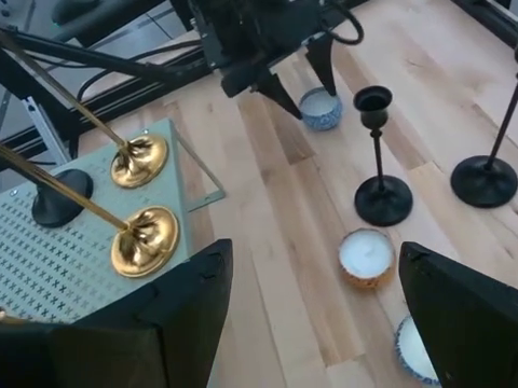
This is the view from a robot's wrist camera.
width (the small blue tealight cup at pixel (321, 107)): 5.7 centimetres.
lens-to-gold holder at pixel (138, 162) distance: 34.7 centimetres.
